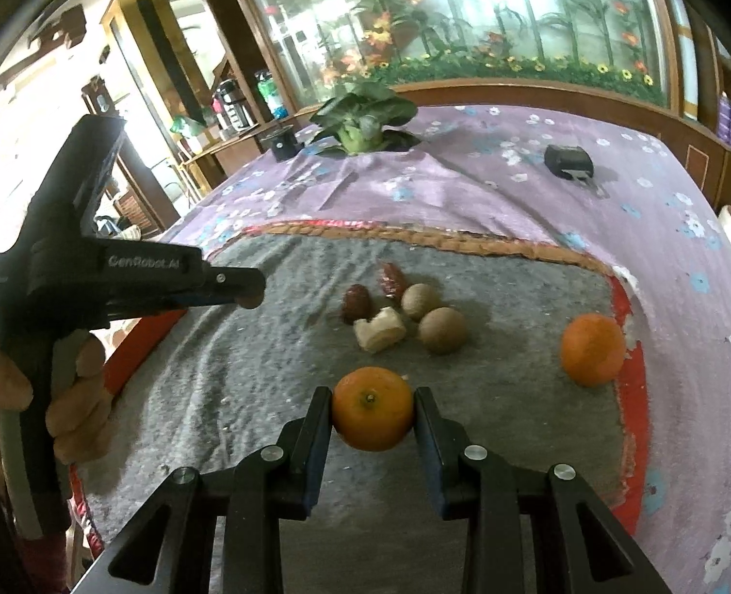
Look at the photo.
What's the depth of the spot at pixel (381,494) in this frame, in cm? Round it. ~11 cm.
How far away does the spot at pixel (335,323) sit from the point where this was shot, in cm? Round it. ~19 cm.
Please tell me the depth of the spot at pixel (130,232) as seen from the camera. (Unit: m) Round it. ~2.39 m.
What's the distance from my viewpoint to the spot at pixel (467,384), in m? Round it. ~0.14 m.
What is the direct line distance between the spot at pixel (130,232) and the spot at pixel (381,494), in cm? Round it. ~346 cm.
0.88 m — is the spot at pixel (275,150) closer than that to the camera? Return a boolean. True
